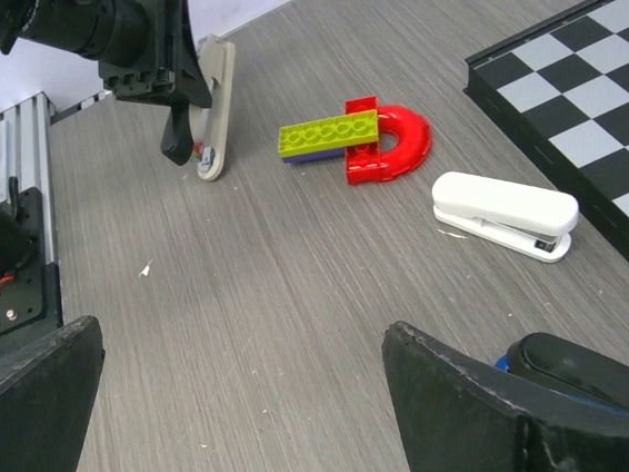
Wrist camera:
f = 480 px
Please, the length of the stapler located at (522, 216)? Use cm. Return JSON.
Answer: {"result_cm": 10.1}
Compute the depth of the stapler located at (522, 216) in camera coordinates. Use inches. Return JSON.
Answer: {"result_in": 13.5}
